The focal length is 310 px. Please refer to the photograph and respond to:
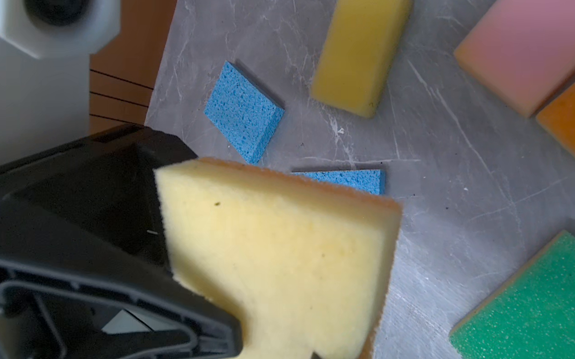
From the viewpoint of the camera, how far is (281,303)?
3.40 inches

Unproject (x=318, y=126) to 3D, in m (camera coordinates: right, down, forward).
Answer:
(0.037, -0.055, 0.345)

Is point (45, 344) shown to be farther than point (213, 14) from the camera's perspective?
No

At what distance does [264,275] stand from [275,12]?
38.4 cm

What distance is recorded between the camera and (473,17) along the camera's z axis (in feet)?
0.801

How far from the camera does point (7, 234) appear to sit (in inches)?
3.81

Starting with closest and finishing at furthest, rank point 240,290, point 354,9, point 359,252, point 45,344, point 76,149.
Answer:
point 359,252, point 240,290, point 45,344, point 76,149, point 354,9

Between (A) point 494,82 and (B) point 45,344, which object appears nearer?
(B) point 45,344

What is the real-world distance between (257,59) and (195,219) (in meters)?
0.359

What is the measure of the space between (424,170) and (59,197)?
0.249 m

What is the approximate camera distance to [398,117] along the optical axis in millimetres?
283

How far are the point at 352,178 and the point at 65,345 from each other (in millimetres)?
234

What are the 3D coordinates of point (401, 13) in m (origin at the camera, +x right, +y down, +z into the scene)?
(0.104, -0.140, 0.269)

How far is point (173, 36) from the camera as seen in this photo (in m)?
0.553

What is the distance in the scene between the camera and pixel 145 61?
0.626 m

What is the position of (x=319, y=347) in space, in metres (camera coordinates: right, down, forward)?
(0.009, 0.044, 0.083)

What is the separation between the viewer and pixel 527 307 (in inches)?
7.51

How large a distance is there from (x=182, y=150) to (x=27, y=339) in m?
0.083

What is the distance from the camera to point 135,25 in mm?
589

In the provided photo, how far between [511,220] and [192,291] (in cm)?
23.6

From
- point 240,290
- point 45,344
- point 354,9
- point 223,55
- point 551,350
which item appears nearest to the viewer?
point 240,290

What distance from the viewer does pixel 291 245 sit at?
3.15 inches
